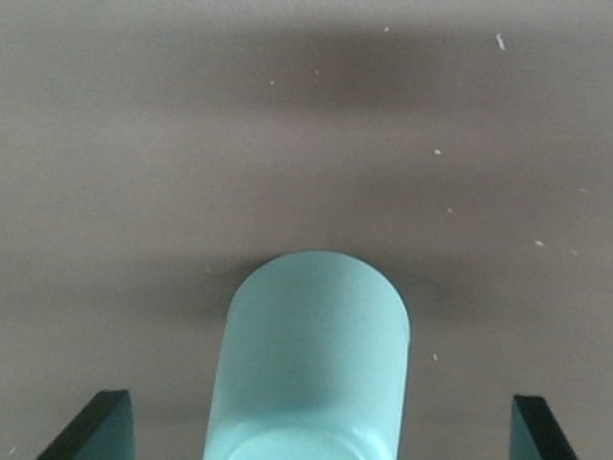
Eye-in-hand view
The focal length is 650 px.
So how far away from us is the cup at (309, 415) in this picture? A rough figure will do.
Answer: 181 millimeters
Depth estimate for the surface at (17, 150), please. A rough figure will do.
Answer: 248 millimeters
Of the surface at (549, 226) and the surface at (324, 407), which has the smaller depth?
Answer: the surface at (324, 407)
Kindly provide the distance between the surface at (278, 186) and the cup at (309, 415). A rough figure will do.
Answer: 93 millimeters
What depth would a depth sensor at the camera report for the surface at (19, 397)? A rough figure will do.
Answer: 291 millimeters
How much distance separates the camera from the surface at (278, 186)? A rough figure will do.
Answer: 244 millimeters
